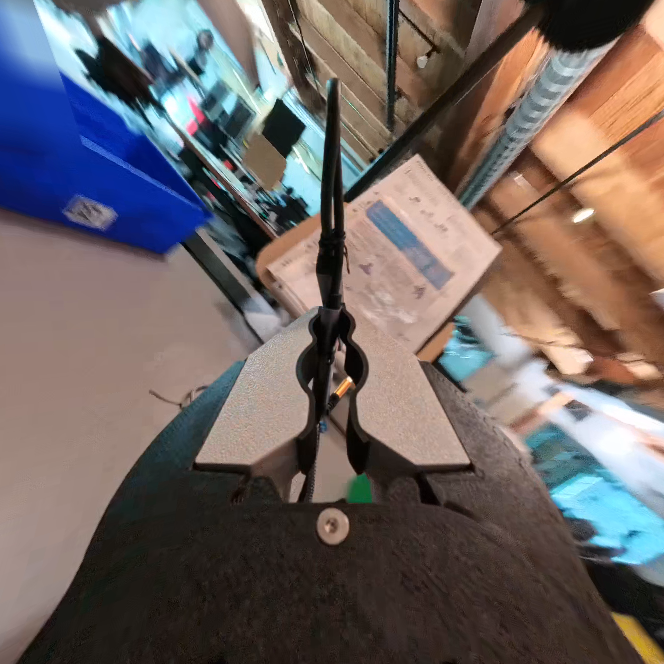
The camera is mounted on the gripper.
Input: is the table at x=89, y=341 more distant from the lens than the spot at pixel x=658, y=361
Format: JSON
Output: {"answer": false}
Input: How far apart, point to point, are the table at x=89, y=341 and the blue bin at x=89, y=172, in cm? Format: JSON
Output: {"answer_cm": 18}
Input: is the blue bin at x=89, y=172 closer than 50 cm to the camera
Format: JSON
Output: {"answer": true}
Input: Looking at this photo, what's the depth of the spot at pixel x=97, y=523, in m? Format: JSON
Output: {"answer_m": 0.16}
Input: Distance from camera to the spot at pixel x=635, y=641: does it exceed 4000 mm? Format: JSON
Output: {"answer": false}
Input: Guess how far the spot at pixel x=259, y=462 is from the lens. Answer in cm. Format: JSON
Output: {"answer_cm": 6}
